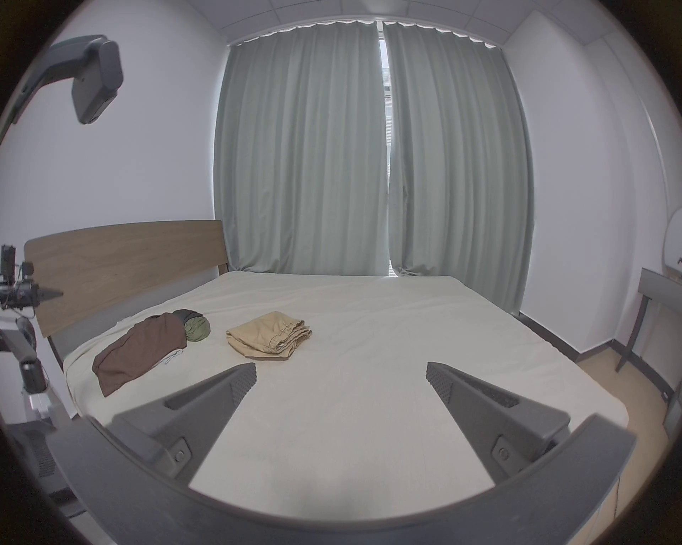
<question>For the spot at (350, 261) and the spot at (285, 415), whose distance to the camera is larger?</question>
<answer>spot at (350, 261)</answer>
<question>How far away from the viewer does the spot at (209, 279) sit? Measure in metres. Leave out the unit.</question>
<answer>1.34</answer>
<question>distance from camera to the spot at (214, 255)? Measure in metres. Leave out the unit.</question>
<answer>1.36</answer>
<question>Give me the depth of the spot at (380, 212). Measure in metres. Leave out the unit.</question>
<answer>1.33</answer>
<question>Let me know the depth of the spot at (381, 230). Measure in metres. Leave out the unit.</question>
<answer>1.37</answer>
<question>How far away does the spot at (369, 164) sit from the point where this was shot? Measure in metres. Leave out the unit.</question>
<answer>1.25</answer>
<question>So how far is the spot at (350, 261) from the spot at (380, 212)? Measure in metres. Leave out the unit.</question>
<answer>0.45</answer>
